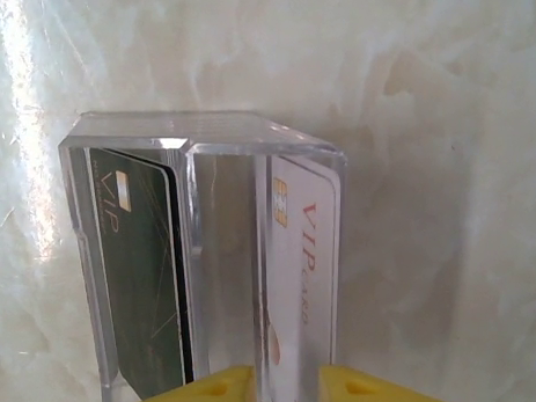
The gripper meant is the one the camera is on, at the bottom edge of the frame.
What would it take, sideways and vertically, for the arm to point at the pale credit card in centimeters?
Roughly 0.4cm to the right and 3.5cm up.
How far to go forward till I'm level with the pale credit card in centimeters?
About 2.2cm, forward only.
